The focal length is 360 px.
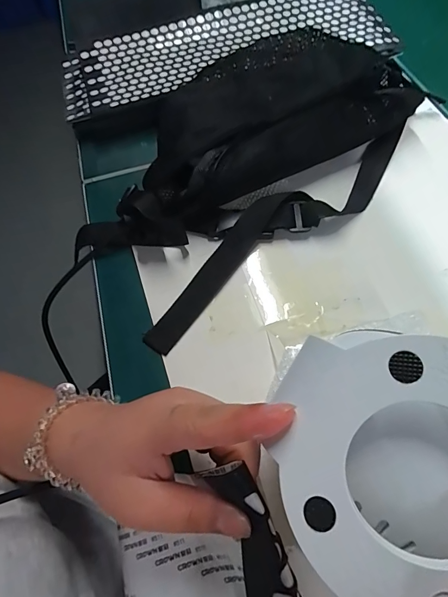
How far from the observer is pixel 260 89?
0.332 meters

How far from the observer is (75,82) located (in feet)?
1.371

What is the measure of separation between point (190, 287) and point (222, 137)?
0.134 metres

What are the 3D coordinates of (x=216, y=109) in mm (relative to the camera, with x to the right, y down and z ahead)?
(-7, -170, 321)

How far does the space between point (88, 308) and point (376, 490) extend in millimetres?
359

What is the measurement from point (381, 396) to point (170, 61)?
1.444 ft

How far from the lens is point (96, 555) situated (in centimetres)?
29.7

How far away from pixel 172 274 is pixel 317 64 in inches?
9.65

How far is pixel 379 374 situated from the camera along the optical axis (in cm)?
12.4

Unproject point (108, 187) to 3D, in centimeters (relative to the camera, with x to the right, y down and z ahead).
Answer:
(-12.4, -11.9, 38.2)

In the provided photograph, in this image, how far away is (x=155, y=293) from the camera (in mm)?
297

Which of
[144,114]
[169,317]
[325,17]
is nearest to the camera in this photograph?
[169,317]

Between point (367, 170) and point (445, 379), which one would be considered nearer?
point (445, 379)

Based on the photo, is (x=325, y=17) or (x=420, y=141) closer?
(x=420, y=141)

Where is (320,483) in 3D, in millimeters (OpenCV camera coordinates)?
(34, 64, 124)

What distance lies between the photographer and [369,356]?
126mm

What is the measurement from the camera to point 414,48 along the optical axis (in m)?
1.562

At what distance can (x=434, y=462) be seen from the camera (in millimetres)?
126

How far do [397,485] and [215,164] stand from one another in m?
0.258

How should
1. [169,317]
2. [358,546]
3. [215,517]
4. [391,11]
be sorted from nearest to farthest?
[358,546] → [215,517] → [169,317] → [391,11]

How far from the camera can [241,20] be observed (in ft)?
1.414

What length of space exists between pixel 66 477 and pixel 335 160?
0.344 metres

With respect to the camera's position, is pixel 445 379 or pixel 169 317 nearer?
pixel 445 379
